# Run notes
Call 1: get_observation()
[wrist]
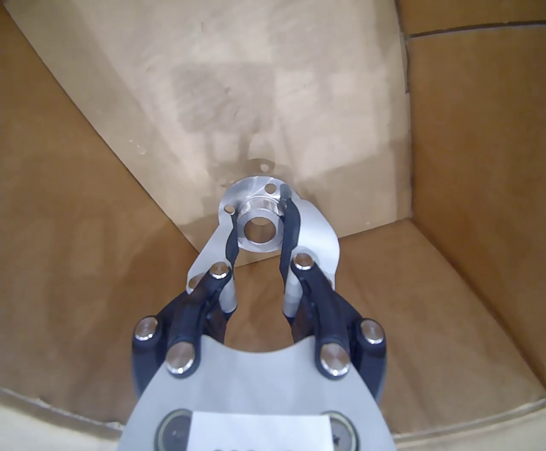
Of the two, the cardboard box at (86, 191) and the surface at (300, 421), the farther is the cardboard box at (86, 191).
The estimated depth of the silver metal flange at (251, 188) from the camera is 13.4 cm.
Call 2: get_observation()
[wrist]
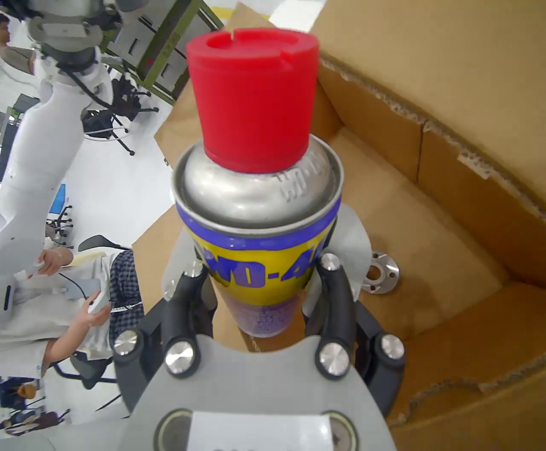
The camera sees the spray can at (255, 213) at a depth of 6.6 cm.
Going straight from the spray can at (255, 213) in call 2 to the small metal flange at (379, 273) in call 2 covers 26.0 cm.
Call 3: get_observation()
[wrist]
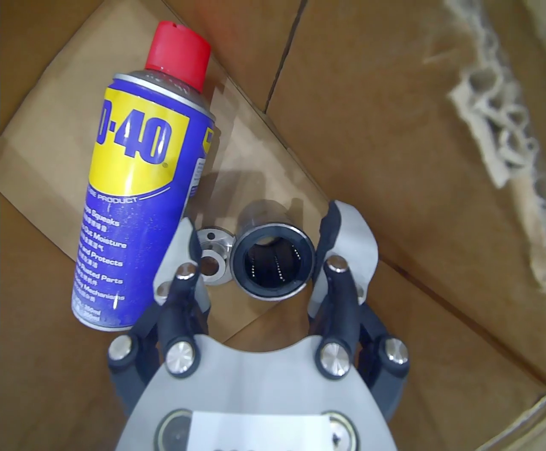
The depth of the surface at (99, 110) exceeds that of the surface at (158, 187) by 3.3 cm.
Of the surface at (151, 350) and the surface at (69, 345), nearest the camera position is the surface at (151, 350).
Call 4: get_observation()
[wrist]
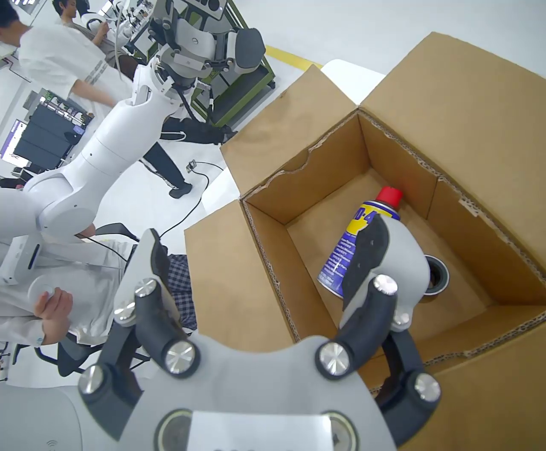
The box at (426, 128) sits 21.5 cm from the camera.
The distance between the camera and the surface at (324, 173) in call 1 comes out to 16.4 cm.
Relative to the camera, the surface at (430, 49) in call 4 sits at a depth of 22.4 cm.
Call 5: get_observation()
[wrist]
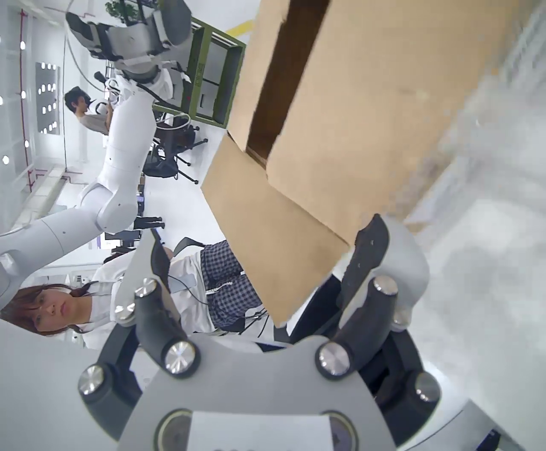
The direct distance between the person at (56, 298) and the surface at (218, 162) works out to 71.4 cm.
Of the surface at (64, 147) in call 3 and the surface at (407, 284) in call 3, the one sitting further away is the surface at (64, 147) in call 3.
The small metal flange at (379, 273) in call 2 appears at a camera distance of 26.3 cm.
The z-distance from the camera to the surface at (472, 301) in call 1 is 12.2 cm.
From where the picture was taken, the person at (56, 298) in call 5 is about 59.2 cm away.
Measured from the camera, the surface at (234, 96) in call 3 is 15.6 cm away.
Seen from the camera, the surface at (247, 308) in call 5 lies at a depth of 84.9 cm.
